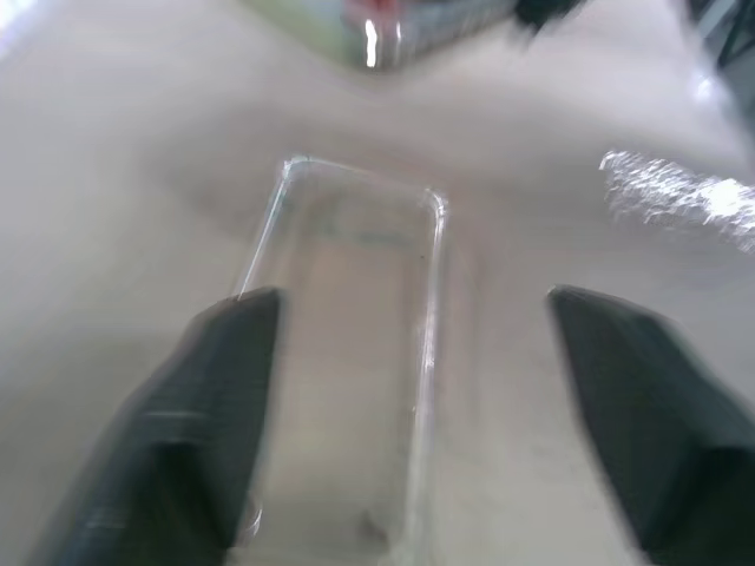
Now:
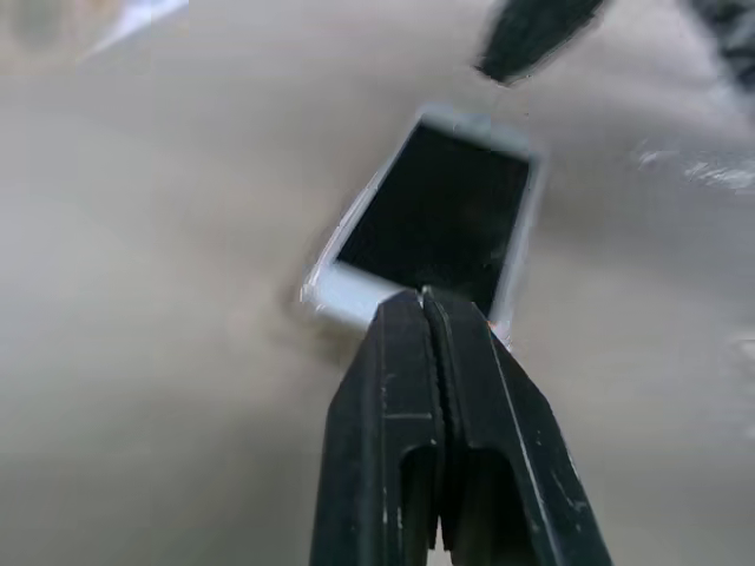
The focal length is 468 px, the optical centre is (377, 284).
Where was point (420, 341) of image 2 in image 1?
on the gripper
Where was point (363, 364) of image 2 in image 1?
on the gripper
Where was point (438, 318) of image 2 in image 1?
on the gripper
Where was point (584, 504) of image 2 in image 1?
on the gripper
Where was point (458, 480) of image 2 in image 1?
on the gripper
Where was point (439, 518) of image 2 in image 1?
on the gripper
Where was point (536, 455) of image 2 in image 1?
on the gripper
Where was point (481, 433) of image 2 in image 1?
on the gripper
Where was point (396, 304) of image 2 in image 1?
on the gripper
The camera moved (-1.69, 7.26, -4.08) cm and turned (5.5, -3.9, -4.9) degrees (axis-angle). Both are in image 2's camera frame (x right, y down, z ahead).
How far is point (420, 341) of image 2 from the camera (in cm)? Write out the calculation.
In image 1: it moves with the camera, so can't triangulate
Depth by eye ~ 7.1 cm
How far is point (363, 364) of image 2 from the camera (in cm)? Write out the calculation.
In image 1: it moves with the camera, so can't triangulate
Depth by eye ~ 7.0 cm
